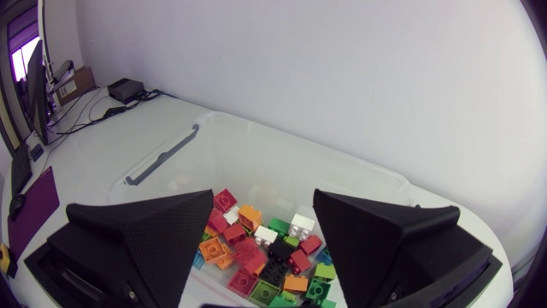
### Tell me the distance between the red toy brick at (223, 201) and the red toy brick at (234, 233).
5.9 cm

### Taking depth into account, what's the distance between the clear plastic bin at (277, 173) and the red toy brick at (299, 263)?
13.5 cm

